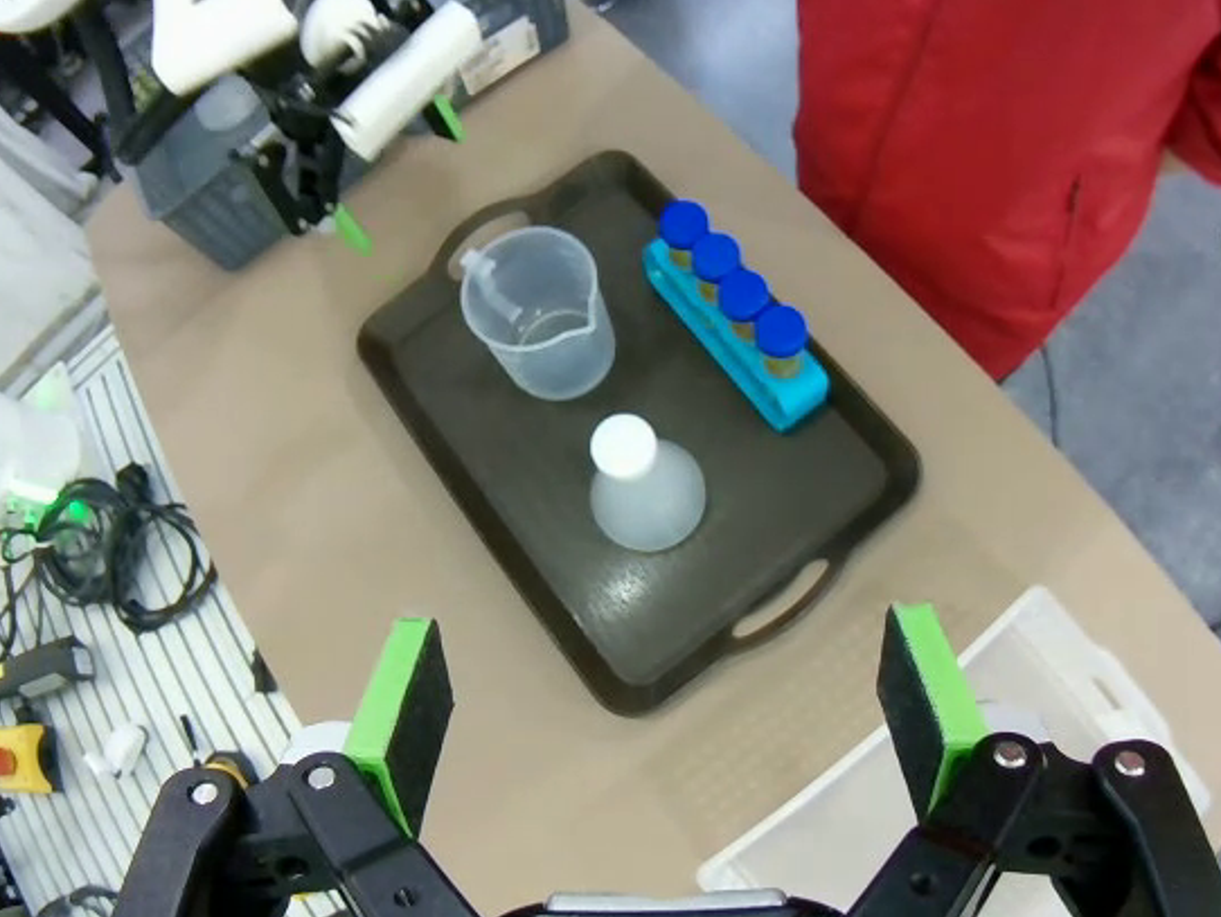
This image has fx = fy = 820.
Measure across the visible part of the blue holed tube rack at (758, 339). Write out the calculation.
Physical span ~ 16.9 cm
Edges: (661, 223), (817, 407)
Span in the image = sqrt((817 - 661)**2 + (407 - 223)**2) = 241 px
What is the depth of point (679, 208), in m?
0.556
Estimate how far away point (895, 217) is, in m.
0.642
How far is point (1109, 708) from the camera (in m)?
0.473
